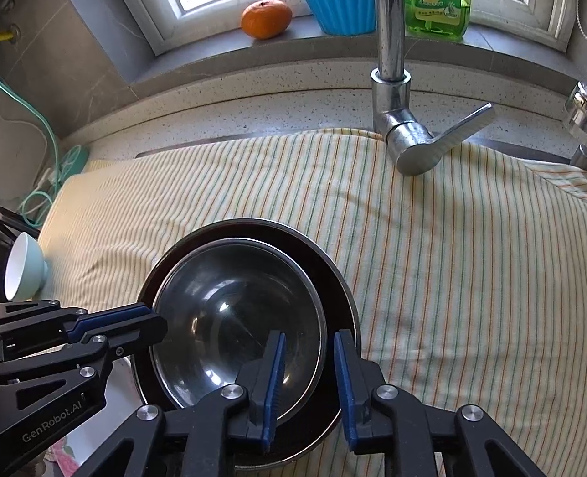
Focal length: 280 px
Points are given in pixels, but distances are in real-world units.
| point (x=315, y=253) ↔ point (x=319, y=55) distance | 32.8 centimeters |
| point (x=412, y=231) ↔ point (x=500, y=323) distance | 10.3 centimeters |
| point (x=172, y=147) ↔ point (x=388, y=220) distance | 34.6 centimeters |
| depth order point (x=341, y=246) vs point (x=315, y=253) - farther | point (x=341, y=246) |
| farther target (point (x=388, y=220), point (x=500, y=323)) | point (x=388, y=220) |
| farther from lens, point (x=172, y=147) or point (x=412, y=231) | point (x=172, y=147) |
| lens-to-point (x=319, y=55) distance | 33.6 centimeters |
